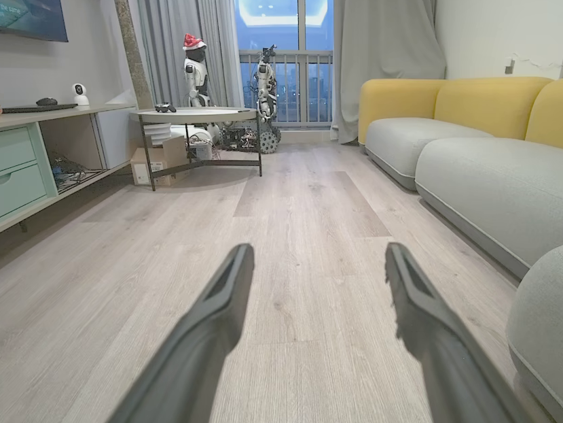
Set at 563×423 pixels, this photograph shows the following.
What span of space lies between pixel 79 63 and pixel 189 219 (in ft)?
4.913

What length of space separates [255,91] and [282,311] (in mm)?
2976

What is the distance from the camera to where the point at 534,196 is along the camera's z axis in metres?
0.885

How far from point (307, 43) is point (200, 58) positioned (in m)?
1.230

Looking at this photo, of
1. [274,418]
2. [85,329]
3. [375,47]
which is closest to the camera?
[274,418]

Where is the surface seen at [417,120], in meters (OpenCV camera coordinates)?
(1.000, -0.676, 2.355)

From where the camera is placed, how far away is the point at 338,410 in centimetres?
65.5

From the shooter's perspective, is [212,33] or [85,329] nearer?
[85,329]

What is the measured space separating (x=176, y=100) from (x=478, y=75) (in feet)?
9.320

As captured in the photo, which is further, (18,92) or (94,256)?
(18,92)

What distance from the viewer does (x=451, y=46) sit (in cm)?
300.9

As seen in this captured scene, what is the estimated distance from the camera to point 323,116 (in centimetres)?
393.7

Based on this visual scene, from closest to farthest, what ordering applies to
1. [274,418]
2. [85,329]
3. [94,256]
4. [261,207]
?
[274,418]
[85,329]
[94,256]
[261,207]

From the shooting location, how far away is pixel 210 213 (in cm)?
178.1

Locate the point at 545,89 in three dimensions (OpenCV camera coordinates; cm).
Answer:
(136.6, -64.0, 153.6)

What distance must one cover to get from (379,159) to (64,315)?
2.053 metres

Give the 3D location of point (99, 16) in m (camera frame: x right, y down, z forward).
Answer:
(-1.341, -1.442, 2.601)

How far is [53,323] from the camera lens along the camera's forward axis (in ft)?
3.346

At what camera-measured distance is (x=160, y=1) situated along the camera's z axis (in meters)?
3.235

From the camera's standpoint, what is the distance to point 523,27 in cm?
201.7

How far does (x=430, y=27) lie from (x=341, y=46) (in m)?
0.921

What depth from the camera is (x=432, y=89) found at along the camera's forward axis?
8.860 ft

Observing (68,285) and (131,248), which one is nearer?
(68,285)
